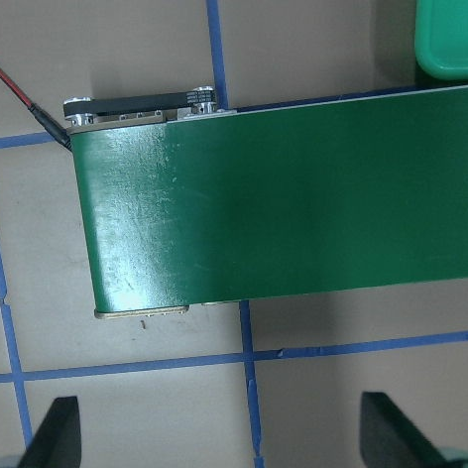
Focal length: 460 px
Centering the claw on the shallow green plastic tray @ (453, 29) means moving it 0.225 meters right and 0.214 meters up.
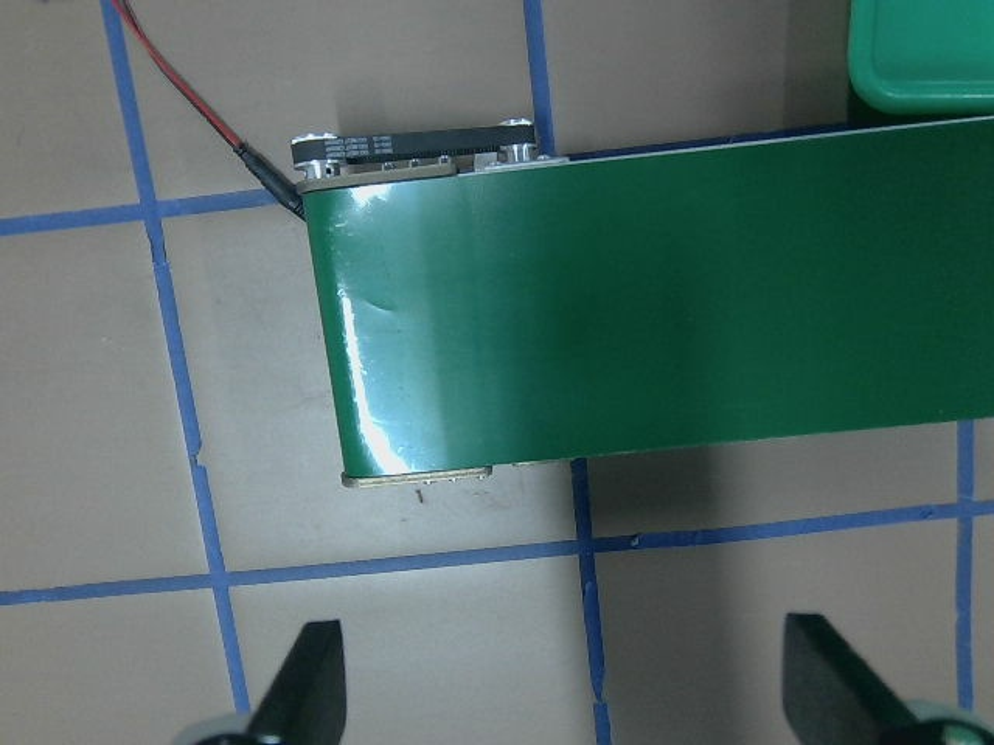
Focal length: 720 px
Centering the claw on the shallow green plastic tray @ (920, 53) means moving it 0.221 meters right and 0.210 meters up.
